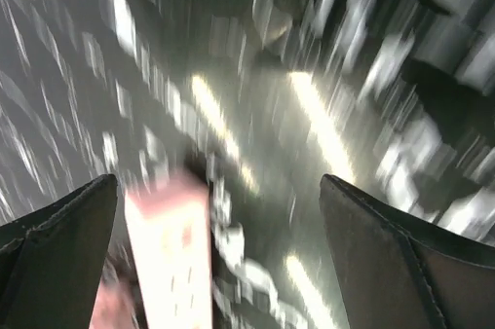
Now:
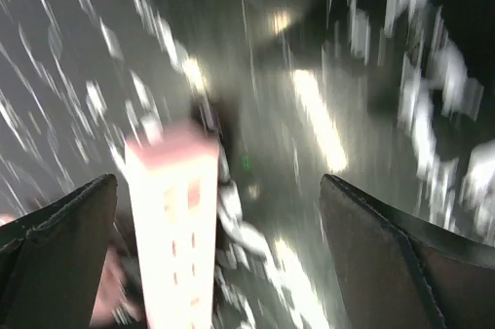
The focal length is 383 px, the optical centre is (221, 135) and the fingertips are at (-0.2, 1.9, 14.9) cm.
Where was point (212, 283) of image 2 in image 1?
[210, 312]
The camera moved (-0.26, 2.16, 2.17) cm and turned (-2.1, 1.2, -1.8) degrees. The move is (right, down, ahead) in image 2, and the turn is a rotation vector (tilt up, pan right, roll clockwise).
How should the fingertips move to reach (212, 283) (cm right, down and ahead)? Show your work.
In image 1: (210, 312)
Lens distortion: too large to triangulate
Estimated depth ≈ 25.3 cm
Right of the camera = (x − centre x) × depth / focal length = (212 − 221) × 25.3 / 383 = -0.6 cm
Down from the camera = (y − centre y) × depth / focal length = (283 − 135) × 25.3 / 383 = 9.8 cm
From the fingertips = (right, down, depth) − fingertips = (-0.6, 9.8, 25.3) − (-0.2, 1.9, 14.9) = (-0.4, 7.9, 10.4) cm
Is that point where the fingertips would close? no
